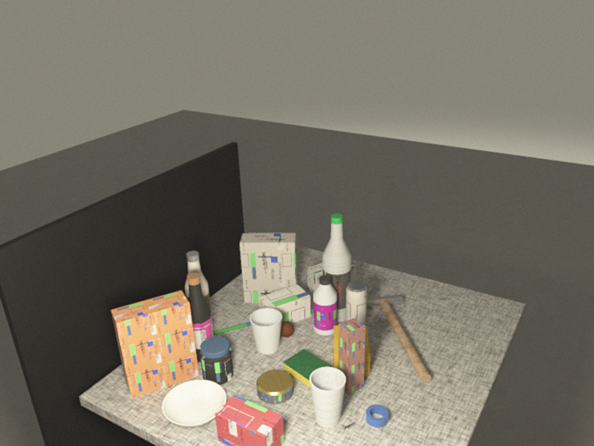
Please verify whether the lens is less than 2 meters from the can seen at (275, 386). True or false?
True.
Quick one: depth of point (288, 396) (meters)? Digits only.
1.24
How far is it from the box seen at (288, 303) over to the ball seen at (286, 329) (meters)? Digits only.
0.08
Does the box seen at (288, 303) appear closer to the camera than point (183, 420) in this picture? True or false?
False.
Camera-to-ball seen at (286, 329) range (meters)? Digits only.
1.44
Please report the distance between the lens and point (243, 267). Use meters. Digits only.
1.56
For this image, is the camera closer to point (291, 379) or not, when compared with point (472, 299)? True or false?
True.
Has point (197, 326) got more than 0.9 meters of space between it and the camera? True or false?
True.
